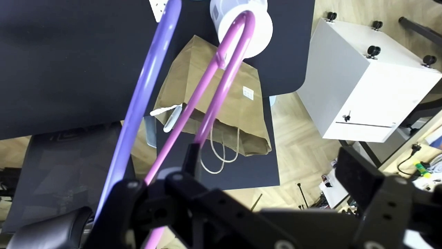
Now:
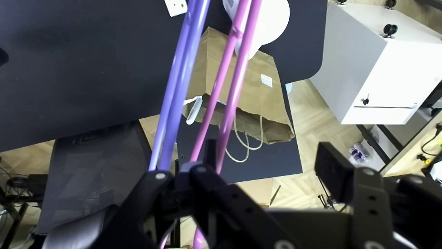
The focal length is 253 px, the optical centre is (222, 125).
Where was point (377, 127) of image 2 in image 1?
[358, 143]
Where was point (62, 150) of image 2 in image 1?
[38, 147]
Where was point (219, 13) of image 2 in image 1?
[206, 22]
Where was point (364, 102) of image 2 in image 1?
[346, 119]
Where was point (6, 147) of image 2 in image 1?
out of view
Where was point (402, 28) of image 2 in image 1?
[385, 50]
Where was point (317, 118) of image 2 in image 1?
[301, 129]
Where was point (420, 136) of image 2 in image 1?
[397, 154]
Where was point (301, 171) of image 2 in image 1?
[278, 183]
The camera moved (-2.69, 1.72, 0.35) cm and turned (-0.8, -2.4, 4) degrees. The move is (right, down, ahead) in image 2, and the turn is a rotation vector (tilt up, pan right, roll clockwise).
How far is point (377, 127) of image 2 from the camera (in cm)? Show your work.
In image 1: (358, 143)
Lens distortion: small
With the camera's turn undone = (358, 143) rotated by (0.8, 2.4, -4) degrees = (373, 130)
Disparity in x = 373 − 377 = -4 px, too small to triangulate
Estimated depth ≈ 194.1 cm
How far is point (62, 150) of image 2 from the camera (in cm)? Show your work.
In image 1: (38, 147)
Lens distortion: small
With the camera's turn undone = (38, 147) rotated by (0.8, 2.4, -4) degrees = (56, 155)
Disparity in x = 56 − 62 = -6 px, too small to triangulate
Estimated depth ≈ 108.7 cm
